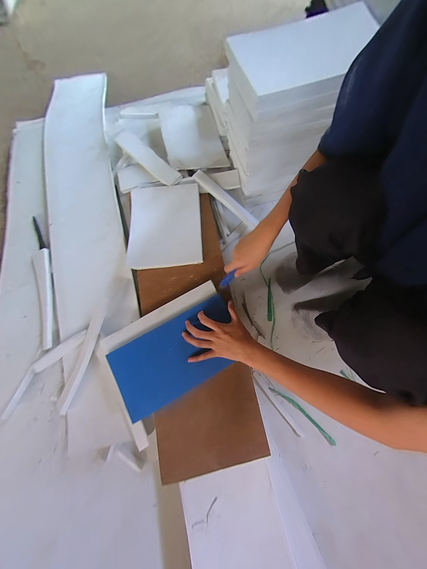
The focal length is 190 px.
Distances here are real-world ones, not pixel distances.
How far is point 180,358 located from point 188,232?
32.3 cm

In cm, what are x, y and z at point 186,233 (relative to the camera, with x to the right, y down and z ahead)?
(-7.5, -13.8, 52.7)

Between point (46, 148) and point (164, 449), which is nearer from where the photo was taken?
point (164, 449)

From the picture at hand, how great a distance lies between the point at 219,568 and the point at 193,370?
0.363 metres

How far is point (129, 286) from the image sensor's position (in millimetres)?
500

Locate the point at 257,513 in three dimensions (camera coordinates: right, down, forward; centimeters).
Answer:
(9.2, 47.6, 40.0)

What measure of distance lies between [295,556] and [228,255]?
667mm

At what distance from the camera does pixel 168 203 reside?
1.712 ft

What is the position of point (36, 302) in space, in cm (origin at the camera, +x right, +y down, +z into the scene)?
(-50.6, 5.2, 55.1)

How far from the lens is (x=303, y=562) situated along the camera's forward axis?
383 mm

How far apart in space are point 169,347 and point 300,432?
0.371 meters

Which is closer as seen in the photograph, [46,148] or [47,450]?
[47,450]

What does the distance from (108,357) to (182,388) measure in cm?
17.4

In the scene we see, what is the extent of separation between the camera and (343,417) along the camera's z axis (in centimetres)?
25.8

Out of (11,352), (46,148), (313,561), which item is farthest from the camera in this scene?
(46,148)

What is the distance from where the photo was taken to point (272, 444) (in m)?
0.458

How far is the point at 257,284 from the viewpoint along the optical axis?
541mm

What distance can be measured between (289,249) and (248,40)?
17.83 inches

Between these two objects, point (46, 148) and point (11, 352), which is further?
point (46, 148)

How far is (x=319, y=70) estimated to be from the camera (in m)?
0.488

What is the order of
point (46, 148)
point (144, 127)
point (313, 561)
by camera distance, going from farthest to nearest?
point (46, 148)
point (144, 127)
point (313, 561)

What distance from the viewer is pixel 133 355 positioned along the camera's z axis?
414 mm

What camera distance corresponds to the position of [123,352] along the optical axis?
41.5 centimetres
